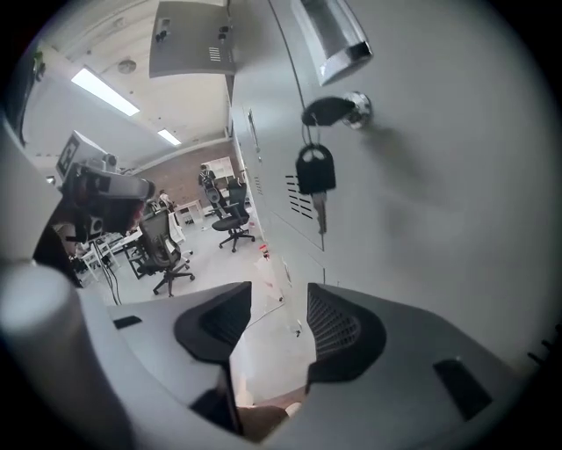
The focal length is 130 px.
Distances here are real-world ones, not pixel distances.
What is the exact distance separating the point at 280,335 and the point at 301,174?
1.174 metres

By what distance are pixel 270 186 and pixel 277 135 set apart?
0.442 feet

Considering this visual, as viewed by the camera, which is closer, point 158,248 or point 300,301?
point 300,301

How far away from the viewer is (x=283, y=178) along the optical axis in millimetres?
226

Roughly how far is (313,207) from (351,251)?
0.239ft

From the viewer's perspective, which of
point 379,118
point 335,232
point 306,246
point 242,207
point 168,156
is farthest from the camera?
point 168,156

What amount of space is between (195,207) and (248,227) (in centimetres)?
291.0

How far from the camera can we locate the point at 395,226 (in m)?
0.064

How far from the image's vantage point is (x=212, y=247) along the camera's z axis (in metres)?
2.359

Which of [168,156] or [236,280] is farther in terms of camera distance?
[168,156]

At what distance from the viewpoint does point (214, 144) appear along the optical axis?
383.7 cm

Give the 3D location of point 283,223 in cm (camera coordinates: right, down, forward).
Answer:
(0.7, 0.9, 31.3)

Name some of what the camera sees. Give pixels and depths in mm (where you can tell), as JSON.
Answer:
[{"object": "open locker door", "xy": [190, 39]}, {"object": "keys", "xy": [315, 171], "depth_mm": 63}, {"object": "lock", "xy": [356, 107]}, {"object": "lockers", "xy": [439, 220]}]

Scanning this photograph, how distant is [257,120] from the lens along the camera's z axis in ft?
0.797

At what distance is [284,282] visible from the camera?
593 millimetres

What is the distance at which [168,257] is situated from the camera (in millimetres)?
1296

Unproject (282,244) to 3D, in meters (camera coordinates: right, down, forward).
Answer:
(0.006, 0.074, 0.393)

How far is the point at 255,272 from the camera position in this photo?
1551 mm
